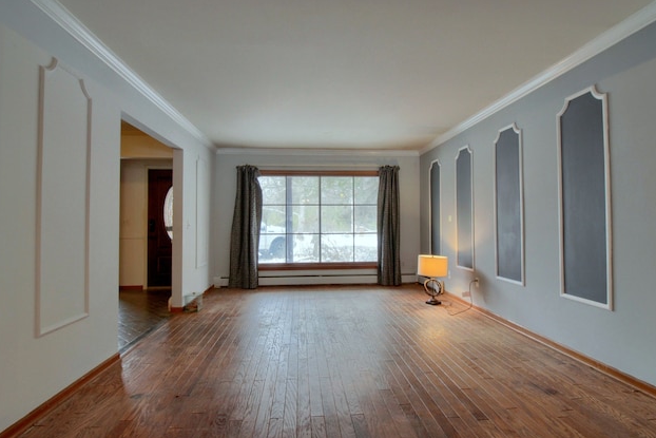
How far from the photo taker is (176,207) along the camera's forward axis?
14.1 feet

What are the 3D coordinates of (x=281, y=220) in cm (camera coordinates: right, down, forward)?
(-90, 2, 622)

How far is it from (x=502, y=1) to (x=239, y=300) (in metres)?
4.62

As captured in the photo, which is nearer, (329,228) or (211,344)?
(211,344)

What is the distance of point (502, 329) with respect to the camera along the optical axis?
356cm

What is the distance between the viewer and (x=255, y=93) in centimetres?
350

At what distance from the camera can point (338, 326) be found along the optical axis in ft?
12.0

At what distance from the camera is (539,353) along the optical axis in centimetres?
291

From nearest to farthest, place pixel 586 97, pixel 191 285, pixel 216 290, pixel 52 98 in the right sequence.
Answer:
pixel 52 98, pixel 586 97, pixel 191 285, pixel 216 290

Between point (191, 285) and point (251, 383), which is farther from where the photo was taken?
point (191, 285)

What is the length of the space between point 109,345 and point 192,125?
306 centimetres

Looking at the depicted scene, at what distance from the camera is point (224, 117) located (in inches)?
170

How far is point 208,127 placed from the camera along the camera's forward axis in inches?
187

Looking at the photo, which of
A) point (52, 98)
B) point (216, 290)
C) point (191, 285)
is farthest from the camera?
point (216, 290)

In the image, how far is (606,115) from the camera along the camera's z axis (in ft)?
8.26

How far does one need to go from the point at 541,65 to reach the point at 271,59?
241 cm

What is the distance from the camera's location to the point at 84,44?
7.85 feet

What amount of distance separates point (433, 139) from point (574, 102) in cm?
277

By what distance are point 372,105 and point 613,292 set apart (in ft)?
9.38

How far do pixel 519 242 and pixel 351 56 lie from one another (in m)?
2.57

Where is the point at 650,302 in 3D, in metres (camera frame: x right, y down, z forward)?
(2.17, 0.56, 2.21)

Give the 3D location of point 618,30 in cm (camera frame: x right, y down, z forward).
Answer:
(209, -136, 237)

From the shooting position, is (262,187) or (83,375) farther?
(262,187)
